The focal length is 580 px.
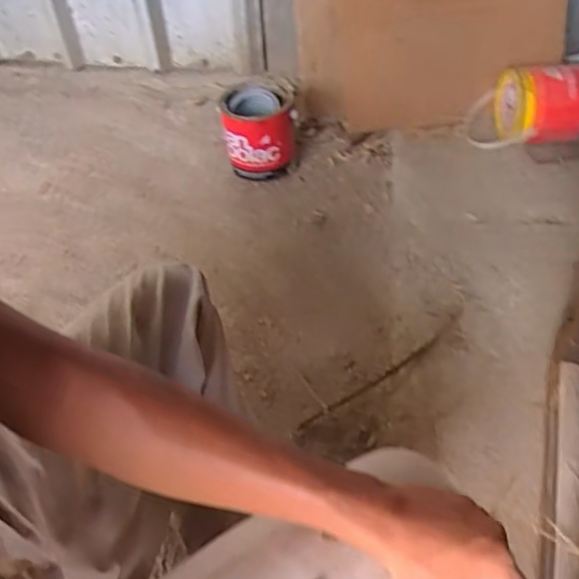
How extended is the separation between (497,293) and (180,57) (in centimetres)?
104.8

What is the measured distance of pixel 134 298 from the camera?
2.209ft

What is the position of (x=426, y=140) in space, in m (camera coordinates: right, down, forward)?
(0.294, -0.319, 1.231)

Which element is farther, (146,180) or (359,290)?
(146,180)

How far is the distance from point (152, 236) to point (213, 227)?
12.3cm

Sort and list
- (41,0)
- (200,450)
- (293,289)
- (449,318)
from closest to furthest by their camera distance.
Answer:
(200,450) → (449,318) → (293,289) → (41,0)

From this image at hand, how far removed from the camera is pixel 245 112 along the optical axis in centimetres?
119.9

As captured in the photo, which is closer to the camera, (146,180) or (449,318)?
(449,318)

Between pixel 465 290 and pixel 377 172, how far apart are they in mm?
401

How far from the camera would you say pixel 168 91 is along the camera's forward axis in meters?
1.498

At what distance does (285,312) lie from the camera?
40.10 inches

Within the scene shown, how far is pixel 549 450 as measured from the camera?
74.1 centimetres

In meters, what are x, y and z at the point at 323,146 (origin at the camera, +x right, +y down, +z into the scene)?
(0.077, -0.322, 1.294)

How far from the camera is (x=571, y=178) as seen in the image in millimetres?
1138

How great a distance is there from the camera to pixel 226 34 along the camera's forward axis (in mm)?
1469

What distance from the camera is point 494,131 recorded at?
120.9 centimetres

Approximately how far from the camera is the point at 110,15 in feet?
4.825

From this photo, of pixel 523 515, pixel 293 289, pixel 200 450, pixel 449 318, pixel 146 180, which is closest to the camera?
pixel 200 450

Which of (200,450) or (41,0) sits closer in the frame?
(200,450)

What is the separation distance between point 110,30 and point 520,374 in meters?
1.303

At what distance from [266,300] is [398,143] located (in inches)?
19.51

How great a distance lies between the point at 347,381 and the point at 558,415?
29.4 cm

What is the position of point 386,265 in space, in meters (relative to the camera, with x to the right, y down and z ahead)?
(0.175, -0.044, 1.032)
